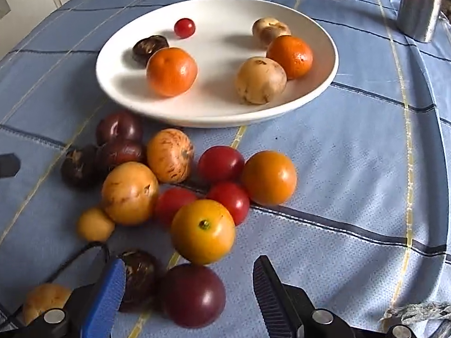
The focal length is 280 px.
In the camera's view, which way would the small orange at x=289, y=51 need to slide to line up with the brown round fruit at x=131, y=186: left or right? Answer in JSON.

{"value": "left"}

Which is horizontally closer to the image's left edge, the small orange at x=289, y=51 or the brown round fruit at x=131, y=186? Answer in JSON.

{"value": "the brown round fruit"}

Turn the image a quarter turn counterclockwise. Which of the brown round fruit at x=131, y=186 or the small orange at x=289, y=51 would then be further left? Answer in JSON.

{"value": "the small orange"}

